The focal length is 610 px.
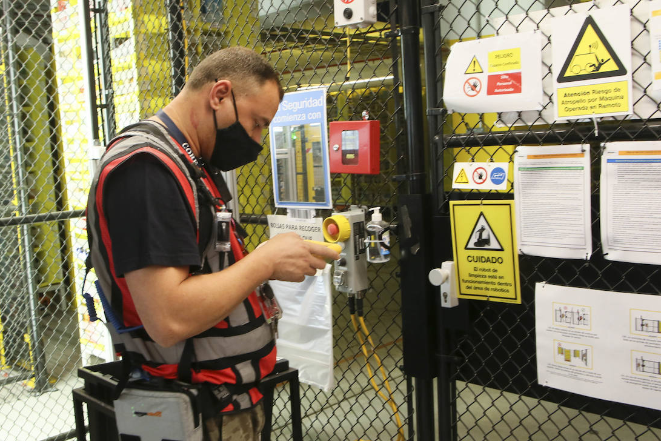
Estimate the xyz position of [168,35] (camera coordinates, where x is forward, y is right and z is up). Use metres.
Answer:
(3.01, -0.81, 0.92)

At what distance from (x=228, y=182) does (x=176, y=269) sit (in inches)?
57.9

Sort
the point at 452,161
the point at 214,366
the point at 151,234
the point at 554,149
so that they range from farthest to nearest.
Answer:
the point at 452,161, the point at 554,149, the point at 214,366, the point at 151,234

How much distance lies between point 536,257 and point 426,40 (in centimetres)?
79

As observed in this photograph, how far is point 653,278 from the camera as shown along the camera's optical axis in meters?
1.71

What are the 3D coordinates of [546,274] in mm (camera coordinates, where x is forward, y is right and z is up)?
(1895, 655, -165)

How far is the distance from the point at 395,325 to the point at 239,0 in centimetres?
373

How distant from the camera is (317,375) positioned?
251 cm

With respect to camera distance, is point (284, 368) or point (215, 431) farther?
point (284, 368)

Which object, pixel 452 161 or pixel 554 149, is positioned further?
pixel 452 161

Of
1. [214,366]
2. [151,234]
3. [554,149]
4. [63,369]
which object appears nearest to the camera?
[151,234]

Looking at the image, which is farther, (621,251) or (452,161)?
(452,161)

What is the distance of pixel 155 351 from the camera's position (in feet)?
5.09

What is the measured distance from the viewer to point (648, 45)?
1.65 metres

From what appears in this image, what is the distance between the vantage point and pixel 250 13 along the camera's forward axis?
3.30 metres

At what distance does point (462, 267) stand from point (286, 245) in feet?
2.47

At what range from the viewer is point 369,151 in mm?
2235

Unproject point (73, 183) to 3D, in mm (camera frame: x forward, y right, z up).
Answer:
(3879, -1660, 237)

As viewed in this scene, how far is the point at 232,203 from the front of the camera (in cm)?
275

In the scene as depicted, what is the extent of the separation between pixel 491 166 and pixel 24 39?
6.91 m

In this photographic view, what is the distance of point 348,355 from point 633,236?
3.67 m

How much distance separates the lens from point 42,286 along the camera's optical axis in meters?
7.21

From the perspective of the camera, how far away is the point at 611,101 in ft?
5.55
